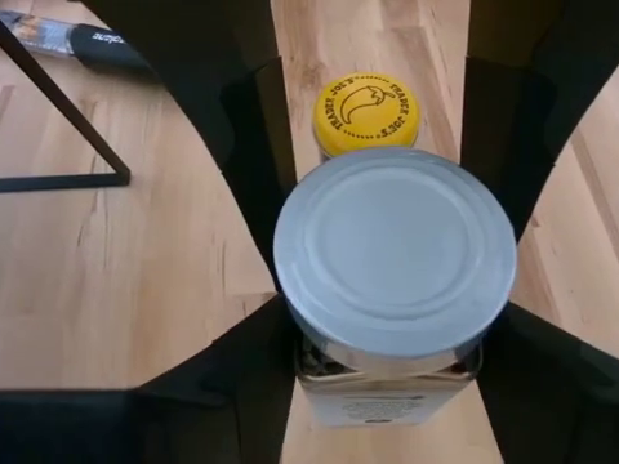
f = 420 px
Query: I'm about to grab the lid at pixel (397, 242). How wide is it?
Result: 4.3 centimetres.
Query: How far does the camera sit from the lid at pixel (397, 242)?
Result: 7.7 centimetres.
